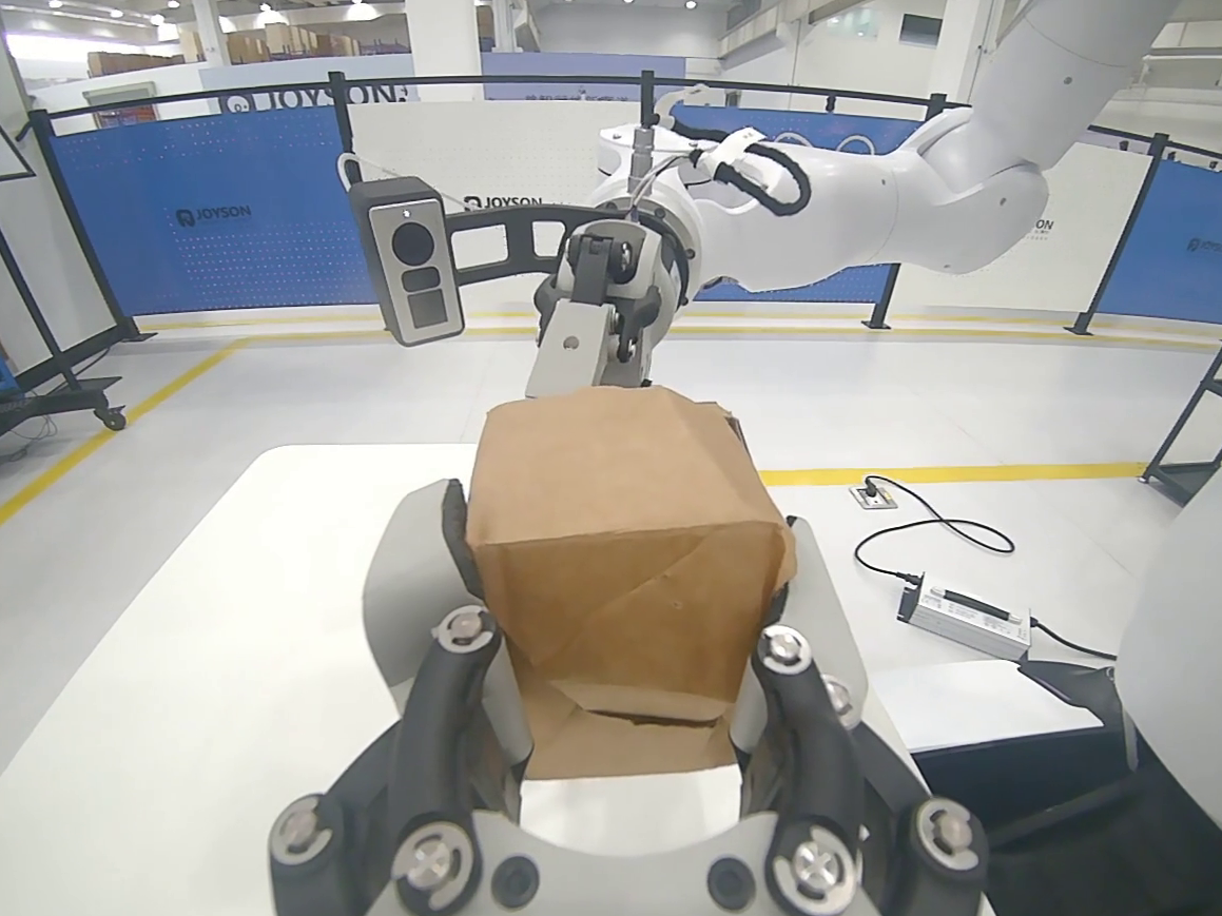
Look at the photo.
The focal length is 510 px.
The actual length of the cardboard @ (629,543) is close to 10cm.
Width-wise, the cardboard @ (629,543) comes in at 6cm.
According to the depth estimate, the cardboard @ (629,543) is 10cm from the camera.
